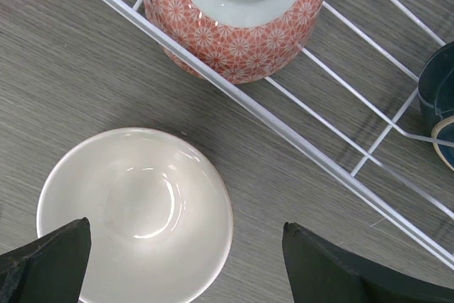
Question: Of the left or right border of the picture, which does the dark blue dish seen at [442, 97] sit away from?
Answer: Left.

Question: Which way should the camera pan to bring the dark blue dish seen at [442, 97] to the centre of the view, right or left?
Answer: Right.

